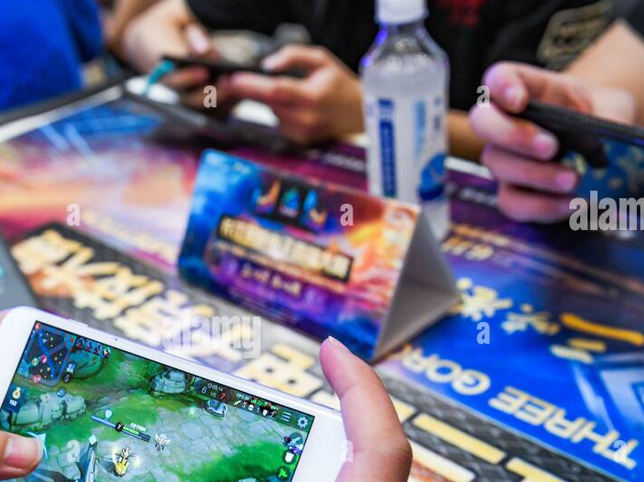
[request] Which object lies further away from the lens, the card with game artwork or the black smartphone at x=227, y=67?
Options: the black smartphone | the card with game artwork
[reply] the black smartphone
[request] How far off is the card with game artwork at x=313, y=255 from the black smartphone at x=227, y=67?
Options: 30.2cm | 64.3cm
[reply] 30.2cm
